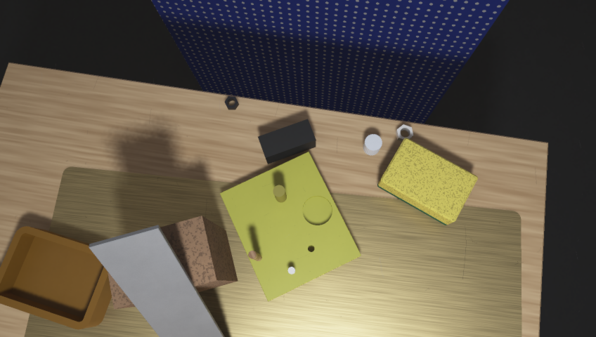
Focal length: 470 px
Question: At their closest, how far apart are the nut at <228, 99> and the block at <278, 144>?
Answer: Around 5.9 cm

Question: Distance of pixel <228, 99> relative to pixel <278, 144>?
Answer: Around 10.1 cm

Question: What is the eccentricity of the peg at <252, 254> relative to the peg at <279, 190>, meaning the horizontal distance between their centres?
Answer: Around 7.8 cm

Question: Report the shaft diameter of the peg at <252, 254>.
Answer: Around 0.9 cm

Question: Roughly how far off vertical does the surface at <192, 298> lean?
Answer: Around 34°

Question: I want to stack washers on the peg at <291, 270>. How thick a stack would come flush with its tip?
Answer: Around 1.3 cm

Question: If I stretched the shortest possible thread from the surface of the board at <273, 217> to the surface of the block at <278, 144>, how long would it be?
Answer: Around 0.7 cm

